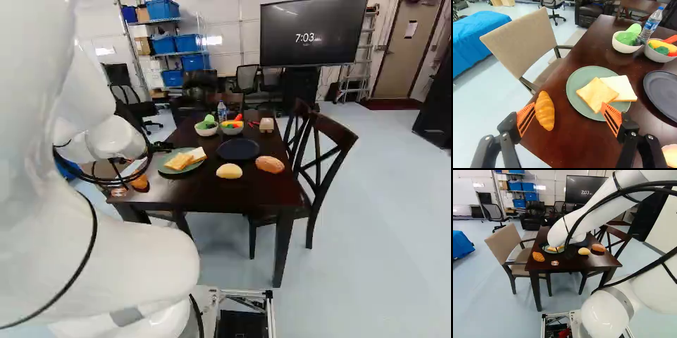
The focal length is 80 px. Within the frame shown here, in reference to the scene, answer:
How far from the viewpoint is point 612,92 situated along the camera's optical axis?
0.305 m

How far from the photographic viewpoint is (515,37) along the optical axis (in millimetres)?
512

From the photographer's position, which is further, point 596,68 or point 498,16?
point 498,16

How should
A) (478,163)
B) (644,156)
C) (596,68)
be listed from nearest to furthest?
(478,163)
(644,156)
(596,68)

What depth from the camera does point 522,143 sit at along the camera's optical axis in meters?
0.256

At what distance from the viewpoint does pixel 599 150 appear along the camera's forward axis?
24.6 cm

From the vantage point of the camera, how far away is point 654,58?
429mm

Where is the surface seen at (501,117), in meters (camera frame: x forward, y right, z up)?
(0.993, -0.814, -0.361)

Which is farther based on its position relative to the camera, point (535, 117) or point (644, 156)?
point (535, 117)

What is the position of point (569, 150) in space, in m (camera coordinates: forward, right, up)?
(0.247, 0.004, -0.187)

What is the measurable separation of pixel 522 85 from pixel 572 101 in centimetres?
116.7

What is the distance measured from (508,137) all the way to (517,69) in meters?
0.598

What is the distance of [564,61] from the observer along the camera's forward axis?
46.2cm

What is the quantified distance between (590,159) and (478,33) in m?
1.889

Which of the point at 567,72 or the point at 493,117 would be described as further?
the point at 493,117

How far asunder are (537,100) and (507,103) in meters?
1.051

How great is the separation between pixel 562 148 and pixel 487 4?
6.887 m

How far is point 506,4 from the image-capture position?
3.339m

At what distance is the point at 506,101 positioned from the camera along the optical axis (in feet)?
3.607

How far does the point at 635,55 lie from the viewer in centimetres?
48.5

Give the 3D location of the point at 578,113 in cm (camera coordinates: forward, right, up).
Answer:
(30.7, 3.5, -9.6)

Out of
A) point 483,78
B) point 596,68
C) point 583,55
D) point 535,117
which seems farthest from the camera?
point 483,78

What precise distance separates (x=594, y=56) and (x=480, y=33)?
66.41 inches
